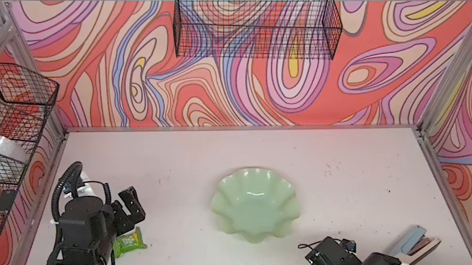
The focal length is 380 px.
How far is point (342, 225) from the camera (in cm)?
100.7
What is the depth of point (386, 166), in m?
1.147
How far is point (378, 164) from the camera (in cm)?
115.3
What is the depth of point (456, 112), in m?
1.131
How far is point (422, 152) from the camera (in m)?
1.200
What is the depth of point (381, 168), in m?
1.145
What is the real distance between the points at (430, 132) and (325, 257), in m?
0.825
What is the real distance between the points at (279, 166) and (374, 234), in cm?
32.3
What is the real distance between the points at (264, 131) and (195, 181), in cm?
31.6
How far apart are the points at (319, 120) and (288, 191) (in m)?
0.356
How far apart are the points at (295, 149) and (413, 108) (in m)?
0.417
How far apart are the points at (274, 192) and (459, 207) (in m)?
0.552
